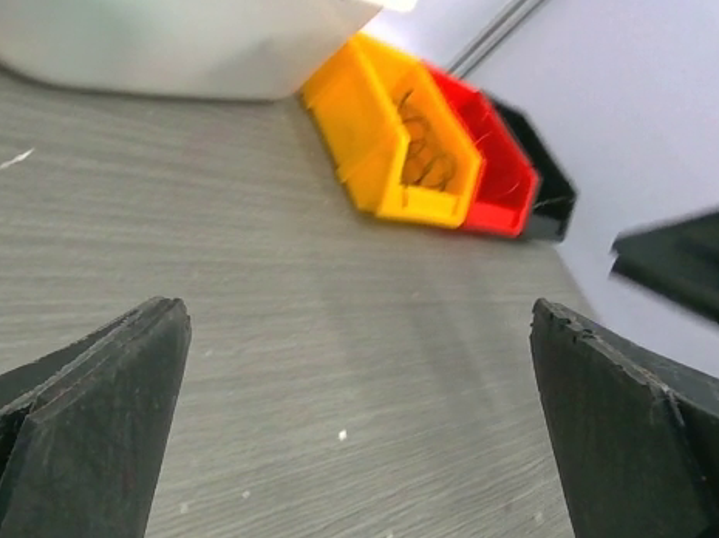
Input: How far does the spot at pixel x=405, y=370 lie from the point of view of this shot?
Output: 44.4 cm
Input: What's the depth of the spot at pixel x=495, y=263 in this frame?
Output: 65.7 cm
Input: What depth does the camera see the spot at pixel x=285, y=453 at?
Output: 33.2 cm
Input: Is the spot at pixel x=594, y=98 more in the foreground than the spot at pixel x=368, y=331? True or false?
Output: false
